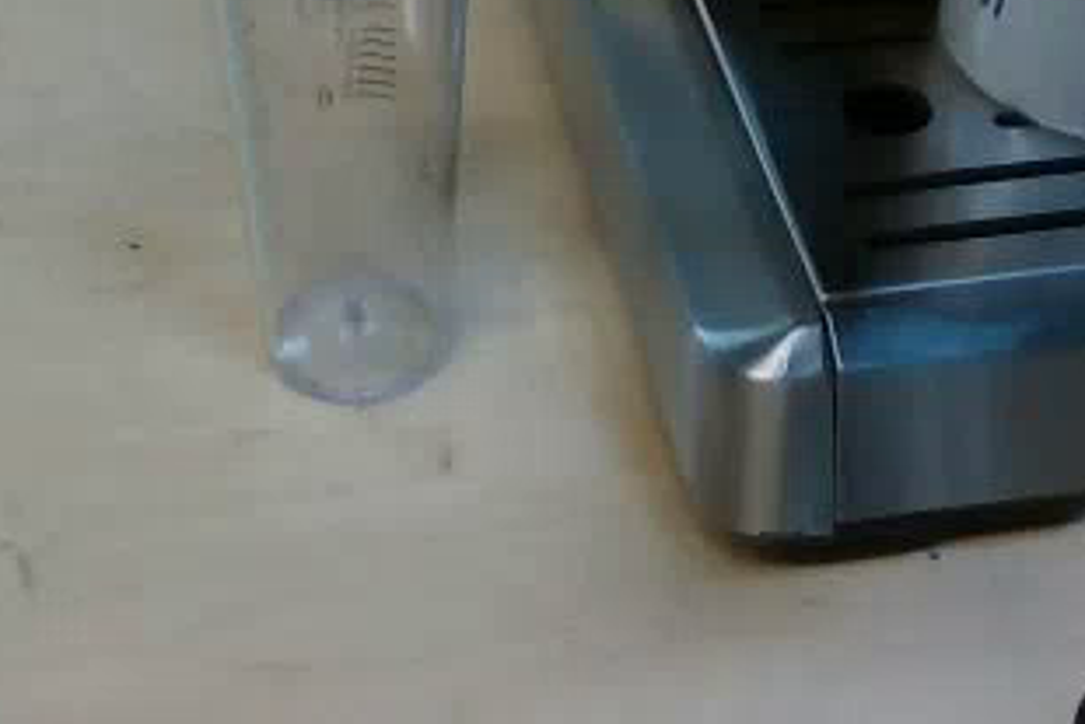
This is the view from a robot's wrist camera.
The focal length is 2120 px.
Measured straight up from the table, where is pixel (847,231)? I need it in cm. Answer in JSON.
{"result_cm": 5.6}
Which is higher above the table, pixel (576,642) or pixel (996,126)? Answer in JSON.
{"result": "pixel (996,126)"}
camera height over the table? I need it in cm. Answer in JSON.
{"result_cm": 32.3}
